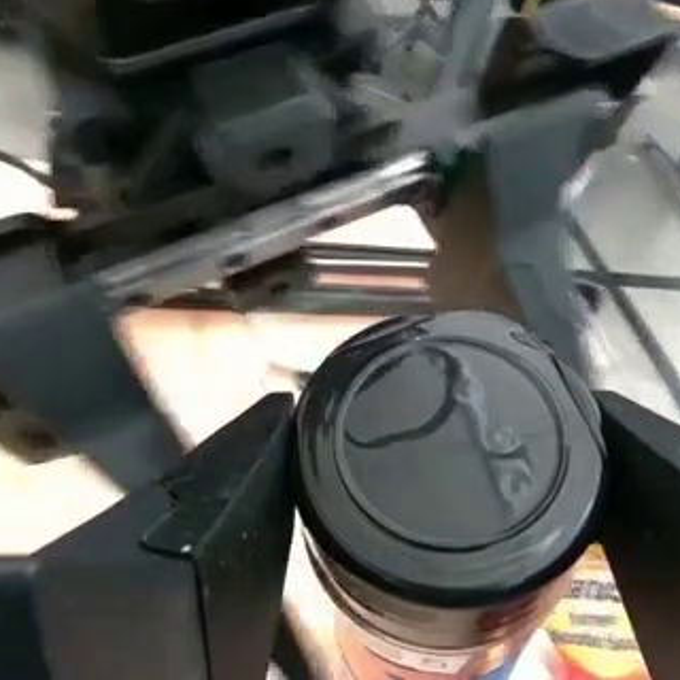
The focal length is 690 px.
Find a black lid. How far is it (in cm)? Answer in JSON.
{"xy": [317, 470], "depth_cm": 8.8}
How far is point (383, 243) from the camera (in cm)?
65.0
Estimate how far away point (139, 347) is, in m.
0.506
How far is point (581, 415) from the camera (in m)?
0.092
